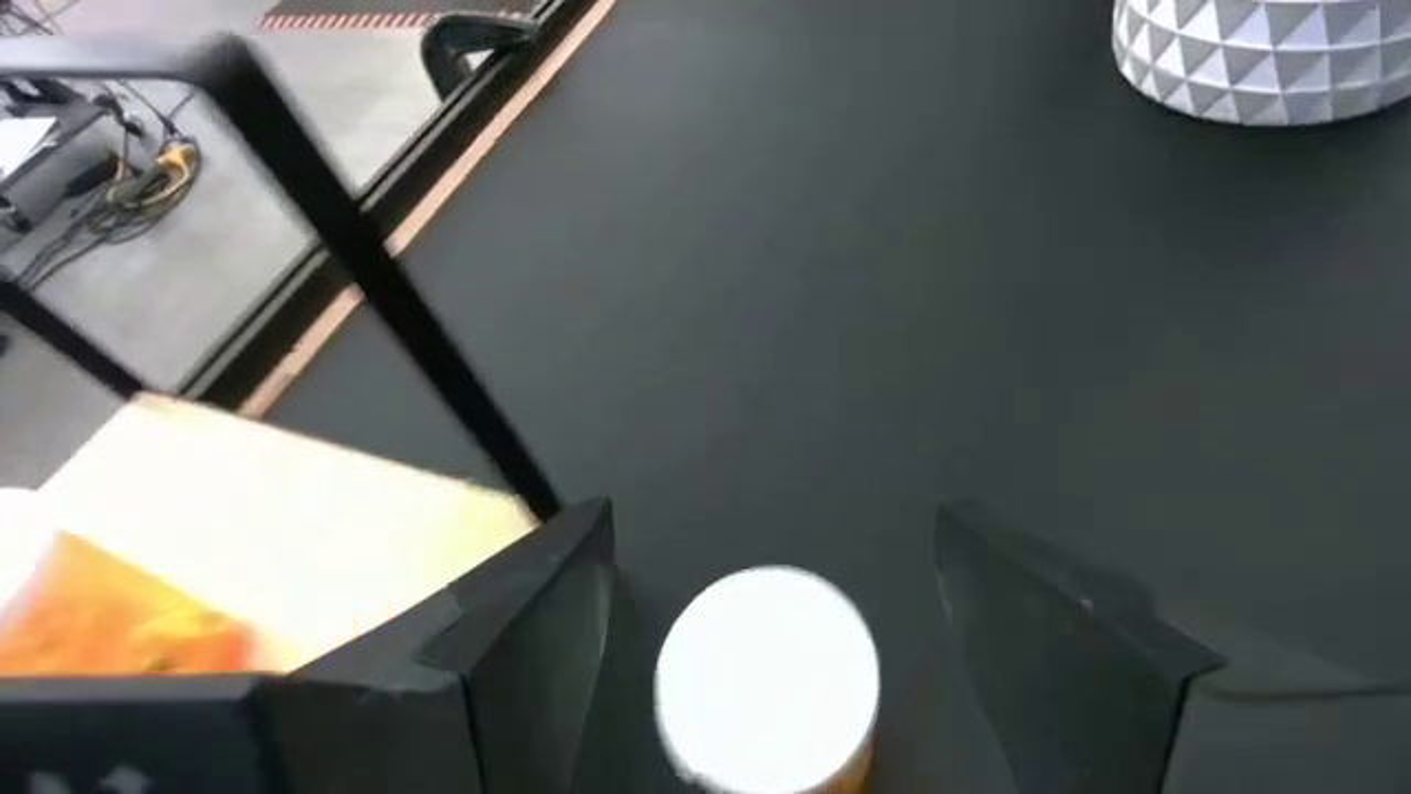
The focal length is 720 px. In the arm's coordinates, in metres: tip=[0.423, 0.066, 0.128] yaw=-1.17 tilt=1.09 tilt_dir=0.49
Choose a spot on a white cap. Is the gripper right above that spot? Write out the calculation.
White cap: at (766, 662)
Where the gripper would land: (802, 638)
Offset right in the picture: about -0.007 m
Offset up in the picture: about -0.004 m
Picture right, in the arm's axes = (cos(yaw), sin(yaw)) = (cos(-1.17), sin(-1.17)) = (0.390, -0.921)
Picture up, in the arm's axes = (-sin(yaw), cos(yaw)) = (0.921, 0.390)
Move = offset right * picture right + offset up * picture up = -0.007 * (0.390, -0.921) + (-0.004) * (0.921, 0.390) = (-0.006, 0.005) m
Target = tip + move = (0.423, 0.066) + (-0.006, 0.005) = (0.417, 0.071) m
Distance to move = sqrt((-0.006)^2 + 0.005^2) = 0.008 m
Lined up (within 0.02 m)? 0.008 < 0.02, so yes
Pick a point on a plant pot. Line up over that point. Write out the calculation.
Plant pot: at (1246, 62)
Where the gripper would land: (802, 638)
Offset right in the picture: about 0.192 m
Offset up in the picture: about 0.226 m
Picture right, in the arm's axes = (cos(yaw), sin(yaw)) = (cos(-1.17), sin(-1.17)) = (0.390, -0.921)
Picture up, in the arm's axes = (-sin(yaw), cos(yaw)) = (0.921, 0.390)
Move = offset right * picture right + offset up * picture up = 0.192 * (0.390, -0.921) + 0.226 * (0.921, 0.390) = (0.283, -0.089) m
Target = tip + move = (0.423, 0.066) + (0.283, -0.089) = (0.706, -0.023) m
Distance to move = sqrt(0.283^2 + (-0.089)^2) = 0.297 m
Lined up before moving (within 0.02 m)? 0.297 >= 0.02, so no
